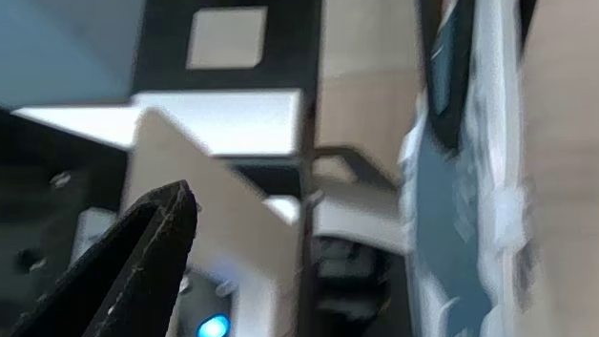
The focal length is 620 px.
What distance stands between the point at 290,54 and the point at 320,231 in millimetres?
419

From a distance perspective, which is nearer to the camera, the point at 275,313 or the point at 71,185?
the point at 71,185

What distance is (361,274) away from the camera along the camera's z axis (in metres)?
0.89

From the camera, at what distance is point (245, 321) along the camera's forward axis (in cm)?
41.7

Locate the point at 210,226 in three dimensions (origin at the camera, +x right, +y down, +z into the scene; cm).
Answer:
(-4.3, 2.9, 30.6)

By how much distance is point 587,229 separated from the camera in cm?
24.7

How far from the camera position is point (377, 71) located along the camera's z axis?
134.7 cm

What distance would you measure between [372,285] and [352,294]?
3.6cm

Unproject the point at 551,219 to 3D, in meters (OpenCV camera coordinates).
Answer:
(0.109, 0.022, 0.254)

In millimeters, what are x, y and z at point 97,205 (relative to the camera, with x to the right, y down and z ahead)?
(-69, 13, 221)

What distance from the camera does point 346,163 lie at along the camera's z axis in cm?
96.2

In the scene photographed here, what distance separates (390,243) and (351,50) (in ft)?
2.11

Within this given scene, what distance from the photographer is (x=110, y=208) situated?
0.23m

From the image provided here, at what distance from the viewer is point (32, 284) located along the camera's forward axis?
0.673ft

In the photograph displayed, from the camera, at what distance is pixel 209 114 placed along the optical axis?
524mm

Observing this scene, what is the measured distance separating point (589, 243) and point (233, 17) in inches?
15.72

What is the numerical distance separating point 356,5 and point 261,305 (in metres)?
1.13

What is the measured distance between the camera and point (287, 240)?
44.7 cm

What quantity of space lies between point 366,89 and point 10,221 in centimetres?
116.2
